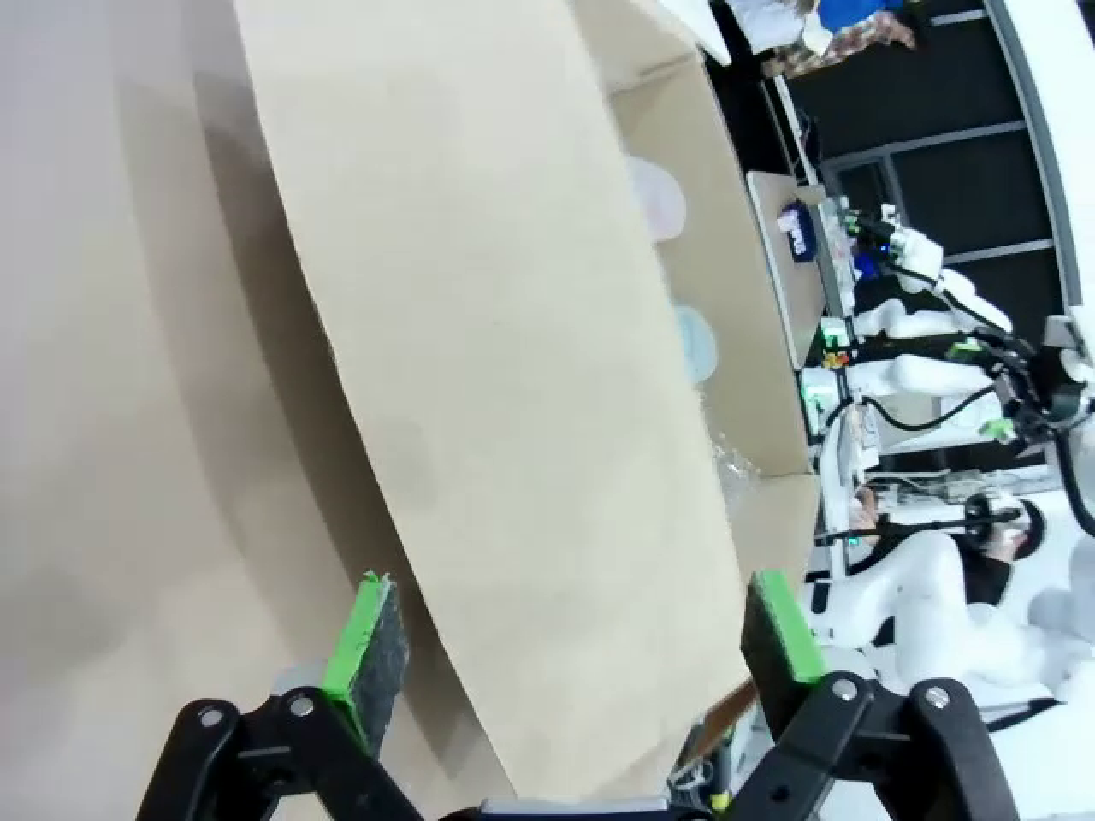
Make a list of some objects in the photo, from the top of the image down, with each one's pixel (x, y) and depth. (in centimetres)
- brown cardboard box: [486, 288]; 19.7 cm
- clear plastic wrap: [736, 474]; 48.1 cm
- brown cardboard box: [192, 507]; 16.2 cm

